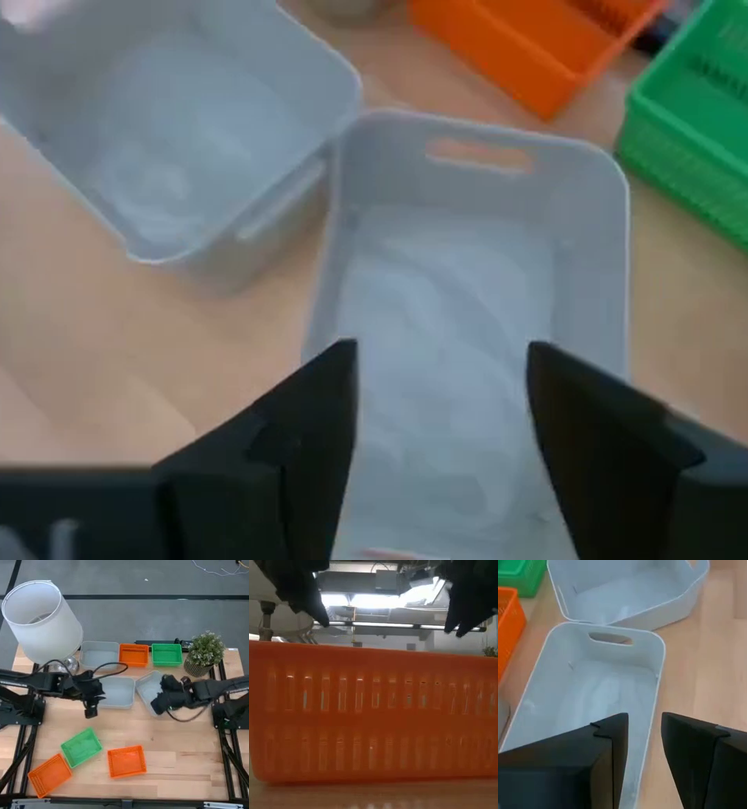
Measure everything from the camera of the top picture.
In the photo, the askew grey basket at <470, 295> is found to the right of the gripper.
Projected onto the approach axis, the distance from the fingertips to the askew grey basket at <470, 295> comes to 7.0 in.
